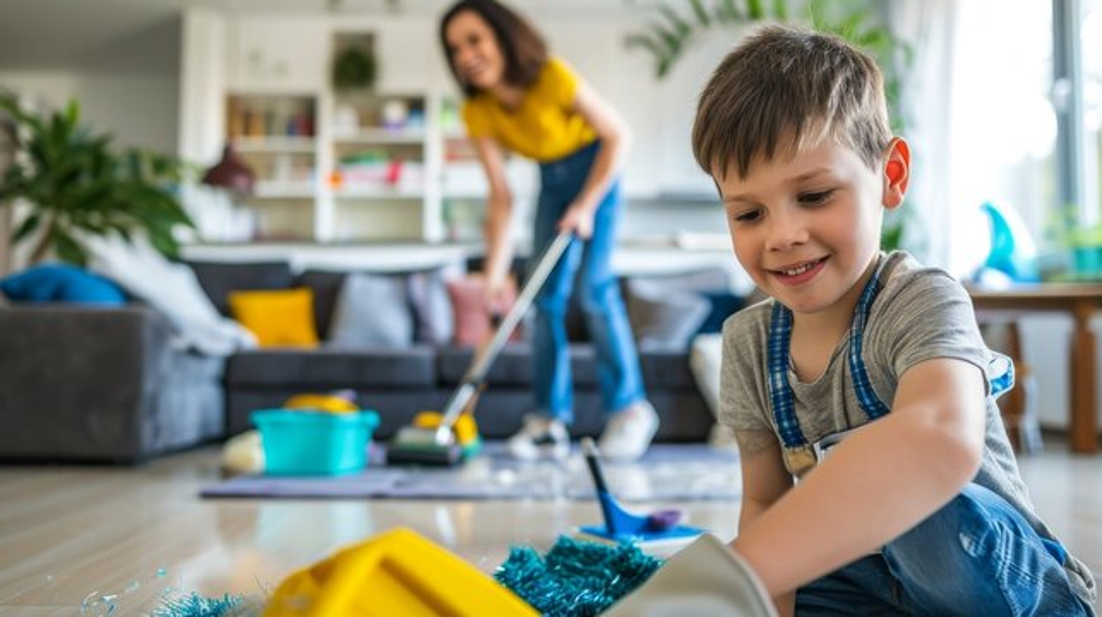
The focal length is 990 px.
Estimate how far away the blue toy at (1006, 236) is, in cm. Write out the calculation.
Edge pixels: (1008, 205), (1011, 280)
True size across the line of sight ≈ 27.4 cm
Size in the image = √((1011 − 1008)² + (280 − 205)²) = 75 px
Depth = focal length × true size ÷ size in the image = 990 × 27.4 ÷ 75 = 361.7 cm
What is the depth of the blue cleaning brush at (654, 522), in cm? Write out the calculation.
Edge pixels: (583, 440), (700, 534)
True size across the line of sight ≈ 21.4 cm
Size in the image = √((700 − 583)² + (534 − 440)²) = 150 px
Depth = focal length × true size ÷ size in the image = 990 × 21.4 ÷ 150 = 141.2 cm
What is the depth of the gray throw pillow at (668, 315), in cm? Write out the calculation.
Edge pixels: (627, 309), (711, 309)
True size across the line of sight ≈ 33.5 cm
Size in the image = 711 − 627 = 84 px
Depth = focal length × true size ÷ size in the image = 990 × 33.5 ÷ 84 = 394.8 cm
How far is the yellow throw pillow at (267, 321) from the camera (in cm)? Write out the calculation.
Edge pixels: (231, 312), (314, 312)
True size across the line of sight ≈ 35.1 cm
Size in the image = 314 − 231 = 83 px
Depth = focal length × true size ÷ size in the image = 990 × 35.1 ÷ 83 = 418.7 cm
